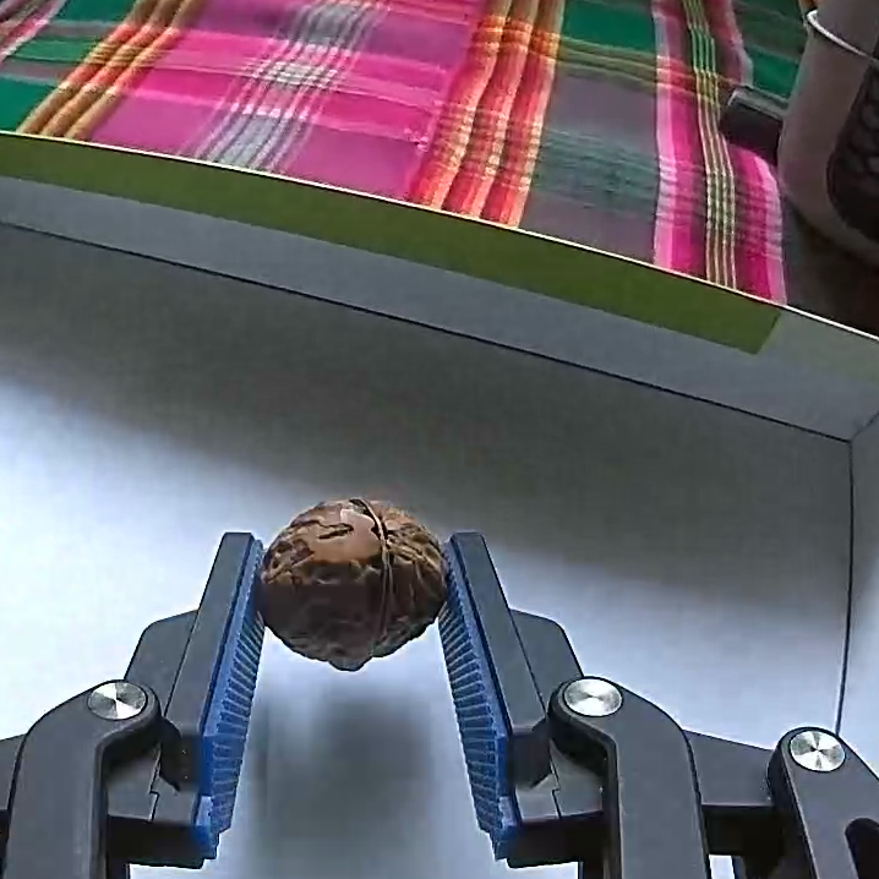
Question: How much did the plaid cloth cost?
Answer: I can't tell from a photo.

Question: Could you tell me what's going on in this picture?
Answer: A black gripper with blue ridged pads is holding a walnut over a white box, with a colourful plaid cloth in the background.

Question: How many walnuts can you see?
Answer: There is one walnut.

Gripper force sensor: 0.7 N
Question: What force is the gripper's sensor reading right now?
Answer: The gripper force sensor reads 0.7 N.

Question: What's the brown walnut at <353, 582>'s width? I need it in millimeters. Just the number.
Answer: 27

